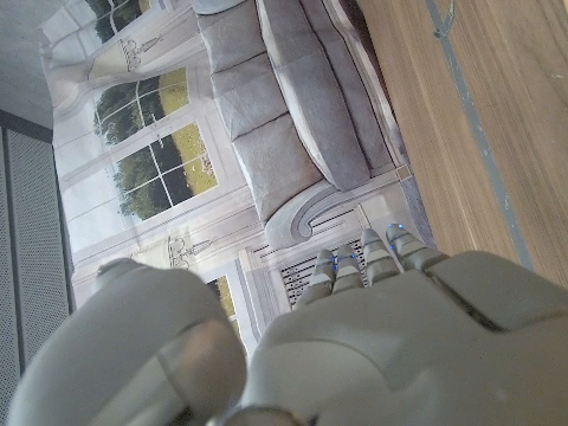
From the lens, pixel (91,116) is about 77.8 cm away.
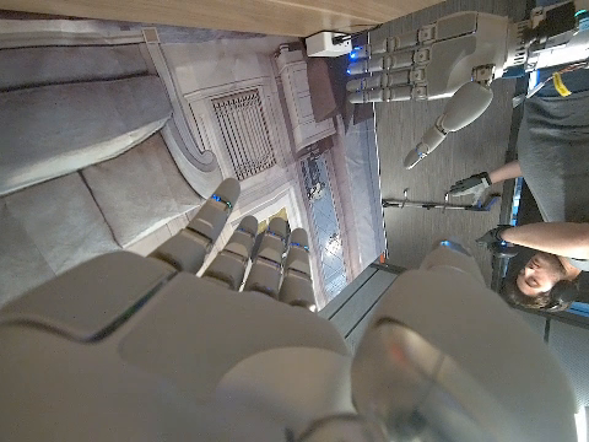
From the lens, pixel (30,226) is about 46.1 cm away.
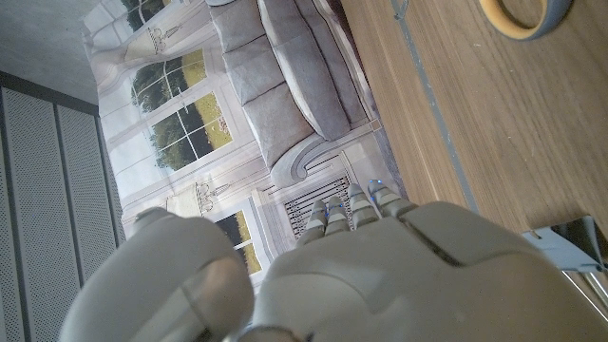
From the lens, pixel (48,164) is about 116.8 cm away.
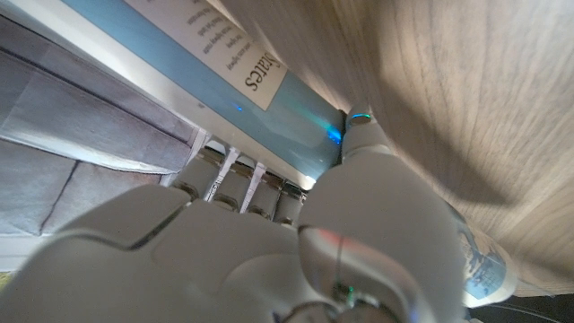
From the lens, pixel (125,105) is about 45.7 cm away.
